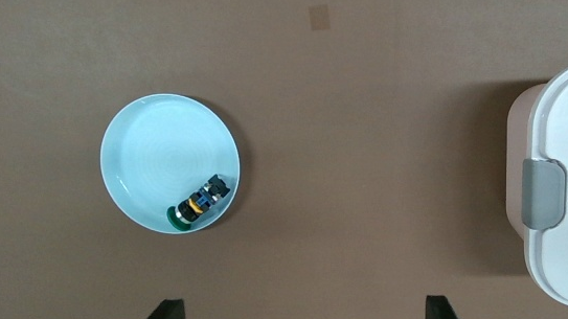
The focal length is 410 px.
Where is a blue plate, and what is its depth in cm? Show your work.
Pixel: (166, 143)
Opposite edges: (119, 112), (221, 215)
Span in the image = sqrt((221 - 119)^2 + (215 - 112)^2) = 145 px
Actual span ≈ 18.7 cm
Distance = focal length * actual span / span in the image = 410 * 18.7 / 145 = 52.9 cm
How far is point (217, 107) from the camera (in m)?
0.525
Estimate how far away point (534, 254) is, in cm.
37.7
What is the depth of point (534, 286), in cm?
53.6
